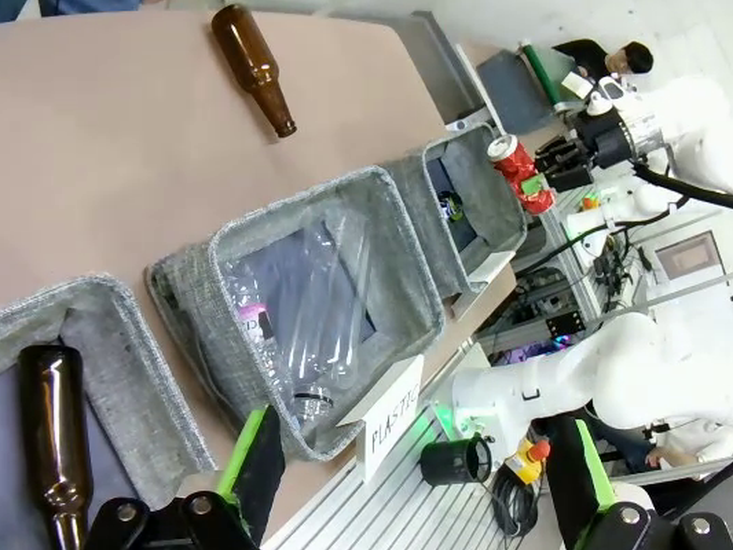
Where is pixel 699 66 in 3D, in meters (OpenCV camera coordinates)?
(1.500, -1.005, 1.790)

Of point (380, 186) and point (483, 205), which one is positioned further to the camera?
point (483, 205)

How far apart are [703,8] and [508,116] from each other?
1.420 metres

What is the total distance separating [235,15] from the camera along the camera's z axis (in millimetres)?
552

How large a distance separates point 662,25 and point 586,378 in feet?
6.643

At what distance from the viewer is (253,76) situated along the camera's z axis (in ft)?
1.850

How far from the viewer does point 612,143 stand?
58.1cm

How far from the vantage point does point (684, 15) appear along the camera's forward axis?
174.3 cm

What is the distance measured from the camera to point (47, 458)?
0.279 m

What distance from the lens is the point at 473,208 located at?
862 millimetres

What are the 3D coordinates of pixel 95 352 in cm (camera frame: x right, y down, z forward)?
(-20.4, 5.4, 33.2)

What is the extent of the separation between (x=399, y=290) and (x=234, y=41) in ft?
1.235

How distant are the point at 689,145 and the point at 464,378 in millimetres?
538

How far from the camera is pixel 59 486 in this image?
0.914ft

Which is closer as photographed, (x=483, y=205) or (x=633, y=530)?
(x=633, y=530)

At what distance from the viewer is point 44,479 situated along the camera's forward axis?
0.275m

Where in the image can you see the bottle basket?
(136, 388)

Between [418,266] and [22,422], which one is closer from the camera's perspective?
[22,422]
